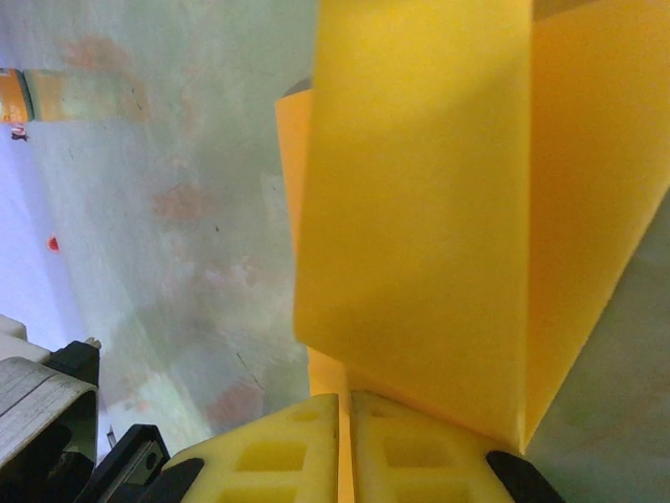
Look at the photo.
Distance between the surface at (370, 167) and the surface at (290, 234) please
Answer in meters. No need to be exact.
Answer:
Approx. 0.04 meters
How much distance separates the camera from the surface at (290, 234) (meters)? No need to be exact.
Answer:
Approx. 0.10 meters
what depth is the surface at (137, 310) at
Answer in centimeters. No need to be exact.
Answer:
Approx. 26 centimeters
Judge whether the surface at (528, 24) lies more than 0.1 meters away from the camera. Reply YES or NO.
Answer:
NO
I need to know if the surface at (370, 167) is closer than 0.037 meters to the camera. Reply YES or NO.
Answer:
NO
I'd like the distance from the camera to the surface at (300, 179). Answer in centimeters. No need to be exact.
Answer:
Approx. 9 centimeters
